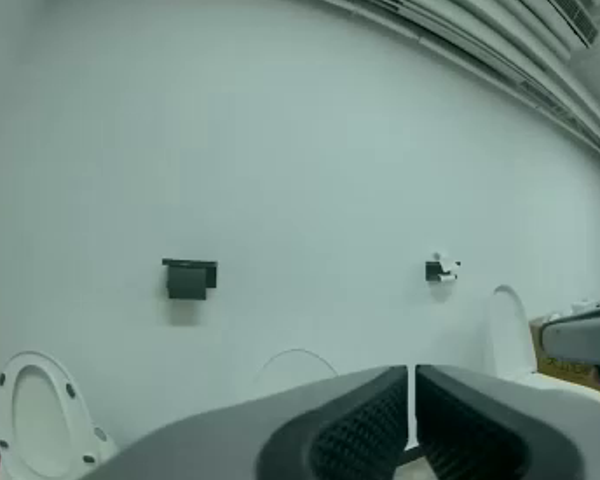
What's the z-distance of the spot at pixel column 259, row 349 from the camera? (Unit: metres) Use a full sentence. Answer: In camera coordinates, the spot at pixel column 259, row 349 has a depth of 1.06 m.
how far away is the spot at pixel column 429, row 185 from the camera in this shot
(Unit: metres) Use a full sentence. Answer: The estimated depth of the spot at pixel column 429, row 185 from the camera is 1.28 m.
So how far away from us is the spot at pixel column 477, row 367 in this picture? (Unit: metres) Use a full sentence. Answer: The spot at pixel column 477, row 367 sits 1.25 m from the camera.
